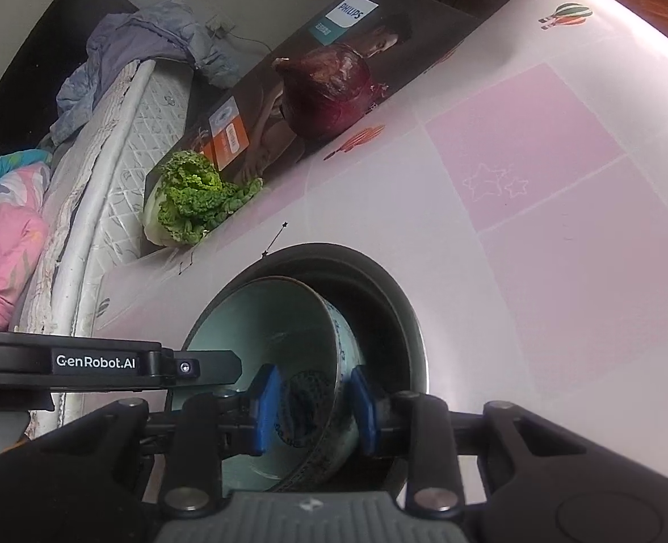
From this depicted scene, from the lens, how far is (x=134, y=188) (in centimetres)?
86.6

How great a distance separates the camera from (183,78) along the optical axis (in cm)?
132.3

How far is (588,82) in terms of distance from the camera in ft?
0.71

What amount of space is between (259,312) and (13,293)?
712 millimetres

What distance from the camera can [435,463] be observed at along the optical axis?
0.221 feet

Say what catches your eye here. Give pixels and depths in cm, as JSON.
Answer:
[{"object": "grey bowl", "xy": [395, 292], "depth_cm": 17.9}, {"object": "mattress", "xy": [112, 167], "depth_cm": 79.1}, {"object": "green bowl", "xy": [259, 321], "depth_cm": 20.9}]

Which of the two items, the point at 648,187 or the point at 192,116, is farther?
the point at 192,116

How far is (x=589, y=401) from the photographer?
0.504 feet

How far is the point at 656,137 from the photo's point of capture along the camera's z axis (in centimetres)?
17.6

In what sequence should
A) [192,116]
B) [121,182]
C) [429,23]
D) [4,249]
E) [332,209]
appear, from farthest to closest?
[192,116] > [121,182] > [4,249] > [429,23] > [332,209]

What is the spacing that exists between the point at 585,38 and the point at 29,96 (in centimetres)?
193.8

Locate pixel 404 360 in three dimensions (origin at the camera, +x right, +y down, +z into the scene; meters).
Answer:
(0.028, 0.034, 0.161)

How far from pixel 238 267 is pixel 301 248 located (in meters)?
0.13

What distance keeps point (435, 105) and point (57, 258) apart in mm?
631

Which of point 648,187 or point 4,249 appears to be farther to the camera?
point 4,249

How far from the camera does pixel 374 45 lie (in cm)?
47.7

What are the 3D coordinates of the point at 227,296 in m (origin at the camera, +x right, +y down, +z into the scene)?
(-0.055, 0.013, 0.214)

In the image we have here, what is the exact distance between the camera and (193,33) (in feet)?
3.79
